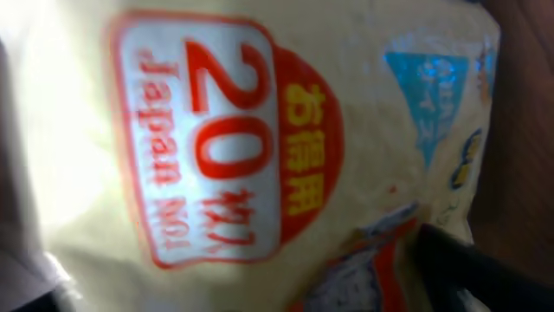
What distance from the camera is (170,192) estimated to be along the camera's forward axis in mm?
75

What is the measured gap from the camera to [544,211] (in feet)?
0.404

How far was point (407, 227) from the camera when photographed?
94 mm

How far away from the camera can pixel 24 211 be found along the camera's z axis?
8.8cm

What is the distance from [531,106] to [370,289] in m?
0.104

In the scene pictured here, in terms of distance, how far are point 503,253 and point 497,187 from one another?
0.031 meters

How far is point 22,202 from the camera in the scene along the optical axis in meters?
0.087

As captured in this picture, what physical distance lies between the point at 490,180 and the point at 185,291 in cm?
12.6

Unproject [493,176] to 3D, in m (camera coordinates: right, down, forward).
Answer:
(0.093, 0.009, 0.118)

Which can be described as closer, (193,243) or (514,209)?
(193,243)

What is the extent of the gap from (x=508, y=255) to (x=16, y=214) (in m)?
0.191

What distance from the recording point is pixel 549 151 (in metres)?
0.120

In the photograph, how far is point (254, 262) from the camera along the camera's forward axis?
0.079 meters

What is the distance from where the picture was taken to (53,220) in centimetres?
8.6

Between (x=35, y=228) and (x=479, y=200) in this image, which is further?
(x=479, y=200)

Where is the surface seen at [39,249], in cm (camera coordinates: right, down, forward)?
(-7.6, 3.0, 9.0)
